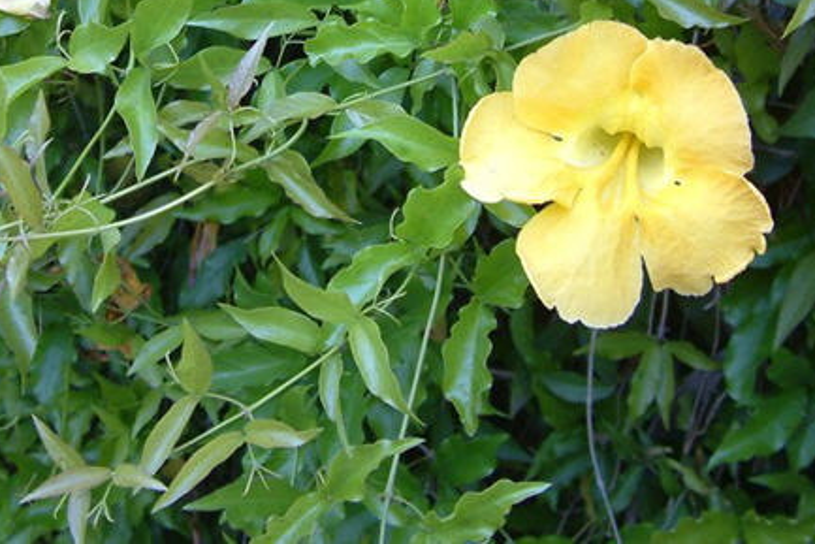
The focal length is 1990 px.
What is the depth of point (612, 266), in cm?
51.7
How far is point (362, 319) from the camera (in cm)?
54.9
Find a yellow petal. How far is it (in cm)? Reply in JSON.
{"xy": [689, 108], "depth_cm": 50.7}
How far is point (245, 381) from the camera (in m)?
0.601
